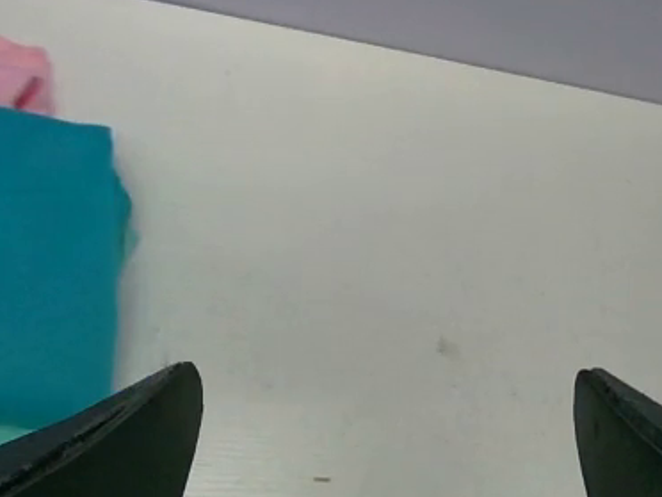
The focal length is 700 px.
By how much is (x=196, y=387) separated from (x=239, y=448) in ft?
1.005

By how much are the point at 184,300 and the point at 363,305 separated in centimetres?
12.2

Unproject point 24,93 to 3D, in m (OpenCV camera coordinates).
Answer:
(-0.200, -0.101, 0.491)

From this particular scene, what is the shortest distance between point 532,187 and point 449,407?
203mm

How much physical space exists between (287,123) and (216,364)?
19.2cm

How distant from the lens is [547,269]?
54.0 cm

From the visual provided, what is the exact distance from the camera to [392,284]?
508 millimetres

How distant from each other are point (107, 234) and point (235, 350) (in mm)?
107

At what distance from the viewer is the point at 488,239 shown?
0.540m

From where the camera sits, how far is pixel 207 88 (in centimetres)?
53.8

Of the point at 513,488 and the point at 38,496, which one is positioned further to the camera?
the point at 513,488

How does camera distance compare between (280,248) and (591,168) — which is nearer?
(280,248)

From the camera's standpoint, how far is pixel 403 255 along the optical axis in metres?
0.518

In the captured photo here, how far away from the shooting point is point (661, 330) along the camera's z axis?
542 millimetres

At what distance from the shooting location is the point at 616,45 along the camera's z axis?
0.577 m

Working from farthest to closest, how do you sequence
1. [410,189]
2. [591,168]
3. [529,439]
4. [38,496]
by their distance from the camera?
[591,168]
[410,189]
[529,439]
[38,496]

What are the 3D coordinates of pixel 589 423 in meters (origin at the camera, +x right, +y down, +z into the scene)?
(0.051, 0.034, 0.131)

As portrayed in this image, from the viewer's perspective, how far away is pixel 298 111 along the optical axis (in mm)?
548

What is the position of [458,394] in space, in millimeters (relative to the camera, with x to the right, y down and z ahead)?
(90, 103, 484)

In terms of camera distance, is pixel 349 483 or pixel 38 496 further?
pixel 349 483

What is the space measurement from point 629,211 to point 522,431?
0.226m

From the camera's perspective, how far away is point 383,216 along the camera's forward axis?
52.8 centimetres

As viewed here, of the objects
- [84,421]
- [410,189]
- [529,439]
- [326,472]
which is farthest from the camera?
[410,189]
